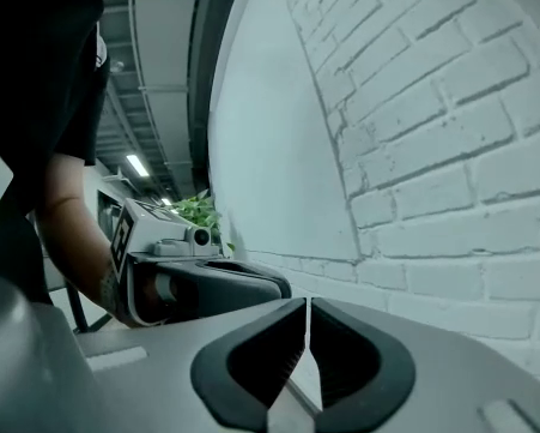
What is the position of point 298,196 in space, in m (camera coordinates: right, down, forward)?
(0.081, -0.059, 0.515)

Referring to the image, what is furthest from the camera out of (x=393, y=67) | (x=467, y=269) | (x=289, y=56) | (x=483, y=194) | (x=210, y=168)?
(x=210, y=168)

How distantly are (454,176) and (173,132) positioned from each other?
10.561 ft

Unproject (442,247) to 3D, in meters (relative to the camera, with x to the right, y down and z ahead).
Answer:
(0.235, 0.046, 0.178)

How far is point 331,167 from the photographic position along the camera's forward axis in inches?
14.55

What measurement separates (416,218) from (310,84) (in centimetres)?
39.4

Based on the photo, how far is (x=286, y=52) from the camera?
45.8cm

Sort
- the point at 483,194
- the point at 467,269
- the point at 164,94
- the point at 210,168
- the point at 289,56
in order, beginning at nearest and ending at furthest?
the point at 483,194 → the point at 467,269 → the point at 289,56 → the point at 164,94 → the point at 210,168

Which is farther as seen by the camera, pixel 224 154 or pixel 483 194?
pixel 224 154

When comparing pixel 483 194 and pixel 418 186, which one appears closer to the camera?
pixel 483 194

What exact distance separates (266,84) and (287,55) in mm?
179

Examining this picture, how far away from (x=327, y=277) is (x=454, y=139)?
41.3 centimetres

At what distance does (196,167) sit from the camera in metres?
4.29

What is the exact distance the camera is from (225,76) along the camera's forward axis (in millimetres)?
1343

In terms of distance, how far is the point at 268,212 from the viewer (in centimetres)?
75.8

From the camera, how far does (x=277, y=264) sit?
0.78 meters

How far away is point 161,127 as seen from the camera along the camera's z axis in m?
2.39

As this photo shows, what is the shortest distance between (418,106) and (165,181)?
548.3cm

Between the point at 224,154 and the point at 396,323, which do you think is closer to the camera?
the point at 396,323

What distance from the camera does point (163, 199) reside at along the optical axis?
564.8 cm

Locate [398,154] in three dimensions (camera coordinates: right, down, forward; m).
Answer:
(0.192, -0.098, 0.224)

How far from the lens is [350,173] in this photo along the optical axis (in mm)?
322

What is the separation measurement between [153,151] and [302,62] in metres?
3.86
